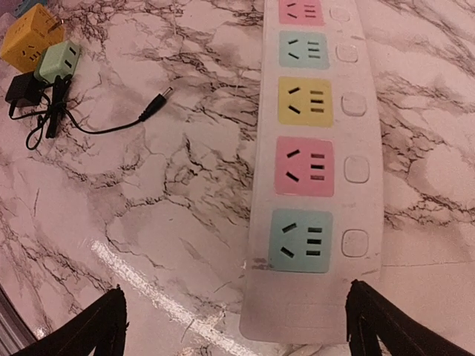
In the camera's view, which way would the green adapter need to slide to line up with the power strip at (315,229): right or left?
right

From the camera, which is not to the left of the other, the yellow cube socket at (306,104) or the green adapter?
the yellow cube socket

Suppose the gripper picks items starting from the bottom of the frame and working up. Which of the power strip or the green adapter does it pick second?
the green adapter

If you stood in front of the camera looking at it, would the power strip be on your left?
yes

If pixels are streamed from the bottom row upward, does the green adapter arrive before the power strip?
no

